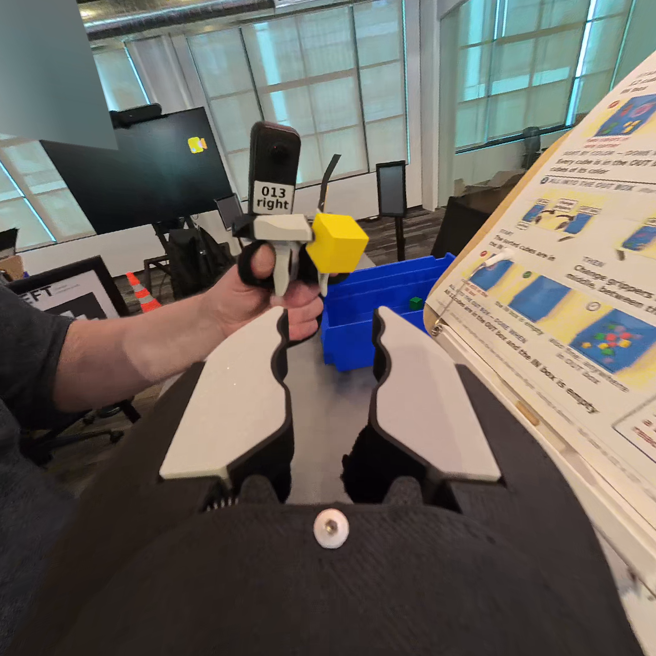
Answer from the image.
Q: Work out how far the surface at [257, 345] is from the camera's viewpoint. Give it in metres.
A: That's 0.100 m.
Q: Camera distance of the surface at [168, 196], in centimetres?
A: That's 326.2 cm.
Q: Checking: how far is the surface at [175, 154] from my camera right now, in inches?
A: That's 121.2 in.
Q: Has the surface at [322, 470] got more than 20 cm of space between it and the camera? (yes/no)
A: Yes
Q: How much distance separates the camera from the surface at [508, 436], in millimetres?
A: Estimated at 70 mm.
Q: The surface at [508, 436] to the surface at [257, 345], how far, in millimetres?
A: Close to 78 mm.
